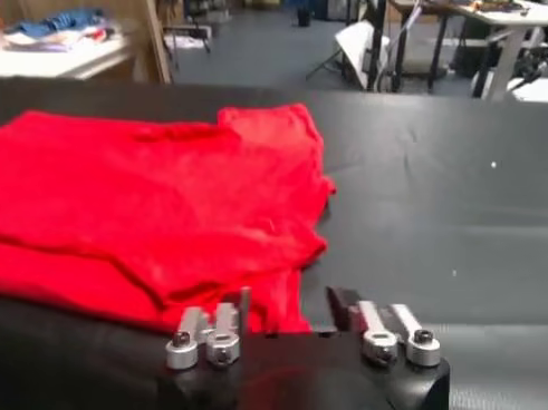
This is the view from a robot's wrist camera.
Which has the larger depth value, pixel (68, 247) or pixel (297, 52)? pixel (297, 52)
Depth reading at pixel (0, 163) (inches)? 17.9
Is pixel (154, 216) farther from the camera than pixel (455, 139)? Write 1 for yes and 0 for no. 0
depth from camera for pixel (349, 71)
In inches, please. 131.1
